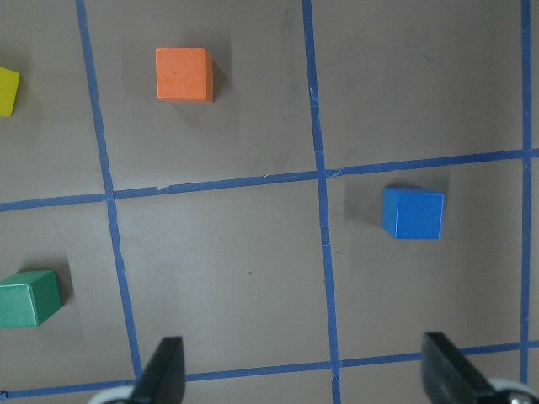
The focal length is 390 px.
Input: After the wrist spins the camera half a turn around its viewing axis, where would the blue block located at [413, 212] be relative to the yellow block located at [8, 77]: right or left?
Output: left
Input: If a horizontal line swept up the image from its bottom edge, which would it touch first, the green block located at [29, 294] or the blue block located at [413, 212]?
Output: the green block
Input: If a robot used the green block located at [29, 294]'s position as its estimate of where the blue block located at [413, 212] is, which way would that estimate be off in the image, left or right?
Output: left
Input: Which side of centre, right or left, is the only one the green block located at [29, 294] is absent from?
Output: right
